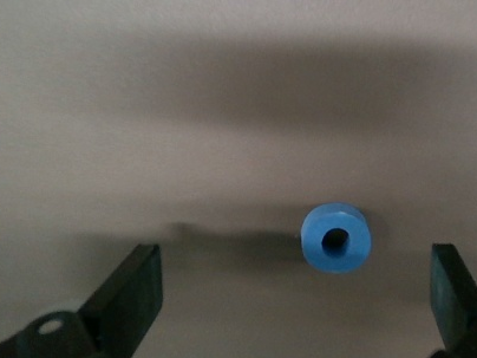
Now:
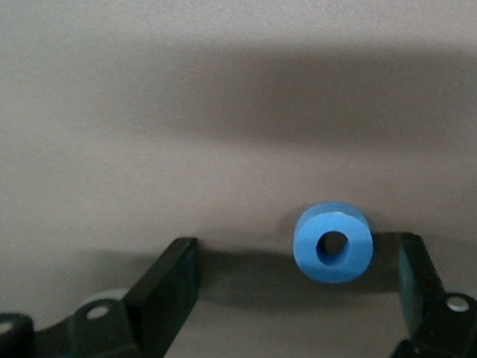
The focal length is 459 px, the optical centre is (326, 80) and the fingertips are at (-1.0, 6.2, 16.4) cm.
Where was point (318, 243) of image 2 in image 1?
[323, 239]
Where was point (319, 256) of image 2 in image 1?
[323, 250]
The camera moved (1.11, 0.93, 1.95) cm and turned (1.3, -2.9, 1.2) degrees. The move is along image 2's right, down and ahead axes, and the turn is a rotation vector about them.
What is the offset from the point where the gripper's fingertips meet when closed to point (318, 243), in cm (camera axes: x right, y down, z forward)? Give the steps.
In image 1: (323, 239)
Lens distortion: small
With the camera's turn undone = (323, 239) rotated by (-1.3, 2.9, -1.2) degrees = (350, 251)
Disparity in x = 350 − 318 = 32 px
Pixels from centre = 350 − 326 = 24 px
Depth = (focal length × move right − pixels from centre × move ahead) / disparity = (459 × 1.11 − 24 × 1.95) / 32 = (509.49 − 46.8) / 32 = 462.69 / 32 = 14.5 cm
Right of the camera = (x − centre x) × depth / focal length = (318 − 326) × 14.5 / 459 = -0.3 cm
Down from the camera = (y − centre y) × depth / focal length = (243 − 80) × 14.5 / 459 = 5.1 cm
Offset = (right, down, depth) − fingertips = (-0.3, 5.1, 14.5) − (-1.0, 6.2, 16.4) = (0.7, -1.1, -1.9) cm
Would the fingertips close on that exact spot? maybe
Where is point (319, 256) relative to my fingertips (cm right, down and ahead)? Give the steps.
In image 1: (323, 250)
Lens distortion: small
With the camera's turn undone = (323, 250) rotated by (-1.3, 2.9, -1.2) degrees = (350, 262)
Disparity in x = 350 − 319 = 31 px
Pixels from centre = 350 − 326 = 24 px
Depth = (focal length × move right − pixels from centre × move ahead) / disparity = (459 × 1.11 − 24 × 1.95) / 31 = (509.49 − 46.8) / 31 = 462.69 / 31 = 14.9 cm
Right of the camera = (x − centre x) × depth / focal length = (319 − 326) × 14.9 / 459 = -0.2 cm
Down from the camera = (y − centre y) × depth / focal length = (256 − 80) × 14.9 / 459 = 5.7 cm
Offset = (right, down, depth) − fingertips = (-0.2, 5.7, 14.9) − (-1.0, 6.2, 16.4) = (0.8, -0.5, -1.5) cm
Would the fingertips close on that exact spot? yes
